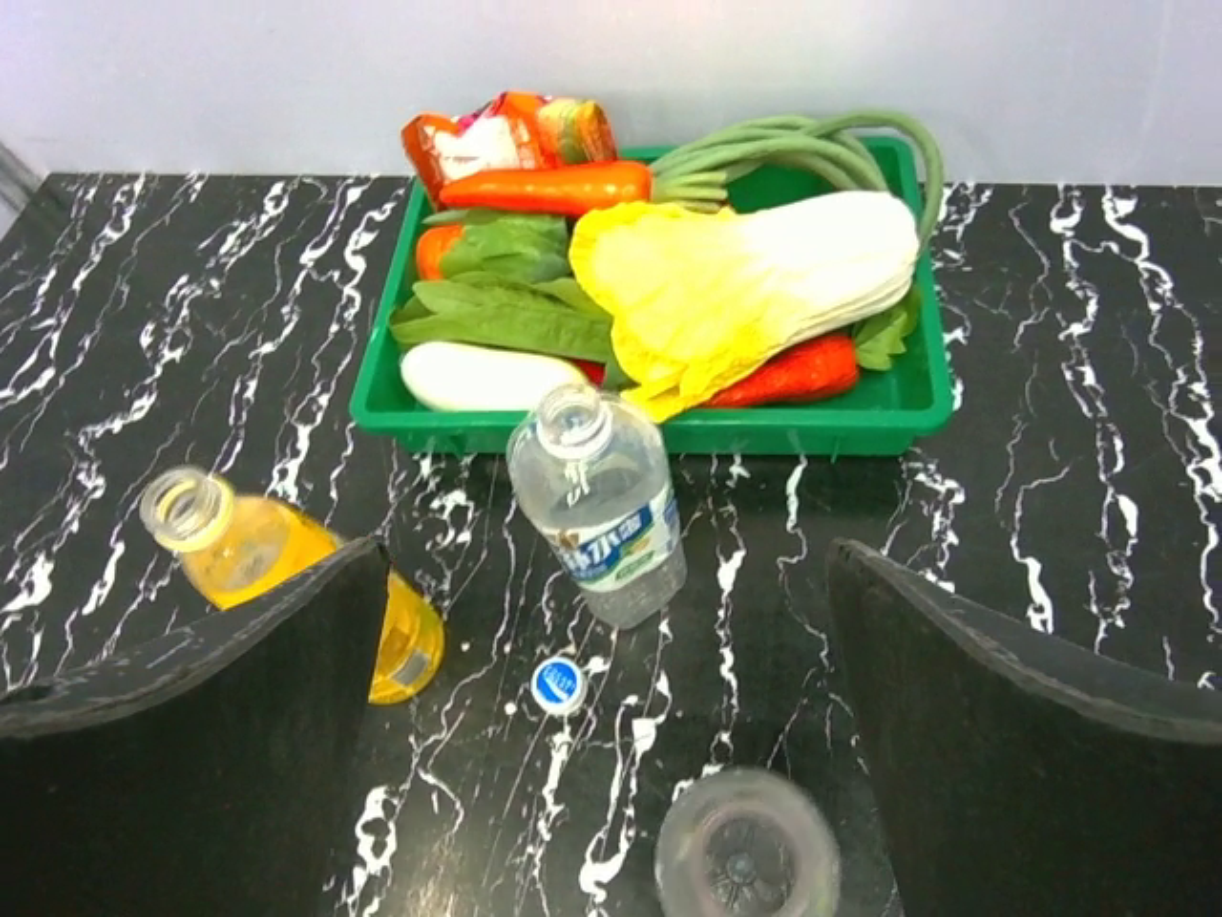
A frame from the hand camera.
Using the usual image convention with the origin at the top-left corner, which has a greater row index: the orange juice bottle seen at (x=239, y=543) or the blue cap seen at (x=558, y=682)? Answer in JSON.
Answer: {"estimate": "the blue cap"}
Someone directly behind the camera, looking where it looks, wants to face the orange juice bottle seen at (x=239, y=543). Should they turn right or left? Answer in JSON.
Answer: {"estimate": "left"}
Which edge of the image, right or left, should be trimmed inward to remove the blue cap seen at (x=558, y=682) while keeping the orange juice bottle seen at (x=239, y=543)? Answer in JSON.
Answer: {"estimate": "right"}
